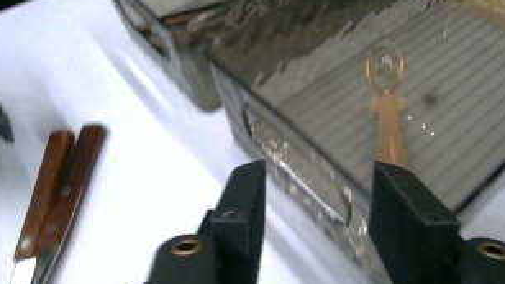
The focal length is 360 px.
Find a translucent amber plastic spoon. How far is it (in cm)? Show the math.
Pixel: (384, 59)
Opposite edges: (374, 105), (405, 104)
Size in pixels = sqrt((405 - 374)**2 + (105 - 104)**2) = 31 px
Real size ~ 2.4 cm
Depth = focal length * real size / size in pixels = 360 * 2.4 / 31 = 27.9 cm
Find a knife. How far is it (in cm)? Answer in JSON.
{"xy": [69, 158], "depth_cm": 25.2}
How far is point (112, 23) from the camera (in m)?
0.36
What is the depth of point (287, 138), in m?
0.17
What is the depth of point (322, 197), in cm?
18.0
